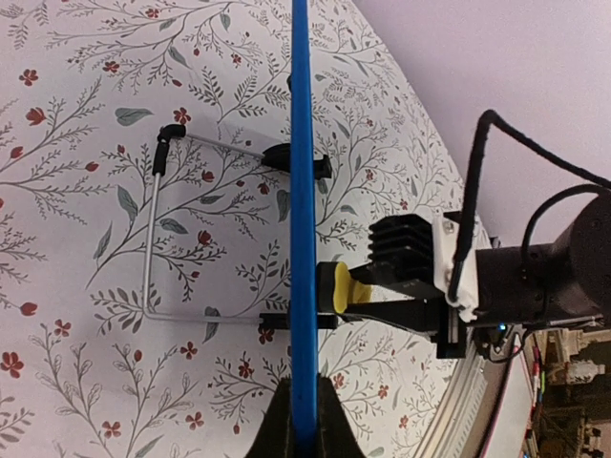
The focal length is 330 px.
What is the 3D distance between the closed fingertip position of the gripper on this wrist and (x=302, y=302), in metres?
0.040

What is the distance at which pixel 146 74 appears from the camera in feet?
0.805

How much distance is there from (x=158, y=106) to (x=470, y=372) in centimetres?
57.4

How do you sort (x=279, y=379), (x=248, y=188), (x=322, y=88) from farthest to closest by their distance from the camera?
1. (x=322, y=88)
2. (x=248, y=188)
3. (x=279, y=379)

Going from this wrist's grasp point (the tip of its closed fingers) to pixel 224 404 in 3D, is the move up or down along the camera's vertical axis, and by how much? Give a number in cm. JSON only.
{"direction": "down", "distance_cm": 8.5}

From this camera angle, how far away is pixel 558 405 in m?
0.702

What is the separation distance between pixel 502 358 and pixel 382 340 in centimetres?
41.8

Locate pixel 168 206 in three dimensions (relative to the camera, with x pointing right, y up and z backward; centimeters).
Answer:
(-10.3, 1.4, -23.5)

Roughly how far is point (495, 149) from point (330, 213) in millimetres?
476

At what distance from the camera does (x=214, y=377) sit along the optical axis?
0.221m

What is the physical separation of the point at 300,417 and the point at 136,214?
20.1 centimetres

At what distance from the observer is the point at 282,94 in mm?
345

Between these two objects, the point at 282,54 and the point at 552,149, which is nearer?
the point at 282,54

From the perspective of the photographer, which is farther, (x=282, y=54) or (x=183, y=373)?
(x=282, y=54)

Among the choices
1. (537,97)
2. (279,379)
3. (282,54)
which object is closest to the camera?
(279,379)

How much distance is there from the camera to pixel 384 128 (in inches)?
18.25

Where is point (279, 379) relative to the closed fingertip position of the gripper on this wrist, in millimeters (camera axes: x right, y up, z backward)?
(-20, -78, -160)

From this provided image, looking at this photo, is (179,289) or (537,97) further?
(537,97)

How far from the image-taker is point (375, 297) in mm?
351

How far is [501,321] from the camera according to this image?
187 mm

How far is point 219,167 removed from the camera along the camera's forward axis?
271 mm

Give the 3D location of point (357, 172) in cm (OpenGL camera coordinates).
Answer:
(6.7, 6.5, -39.2)

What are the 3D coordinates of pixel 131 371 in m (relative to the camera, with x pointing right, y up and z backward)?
(-0.116, -0.100, -0.185)

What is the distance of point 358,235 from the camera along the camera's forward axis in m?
0.362

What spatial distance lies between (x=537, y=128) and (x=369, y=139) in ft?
1.299

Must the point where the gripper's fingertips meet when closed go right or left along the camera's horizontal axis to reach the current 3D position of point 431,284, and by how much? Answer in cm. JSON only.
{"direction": "right", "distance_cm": 6.0}

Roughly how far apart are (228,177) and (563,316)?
282mm
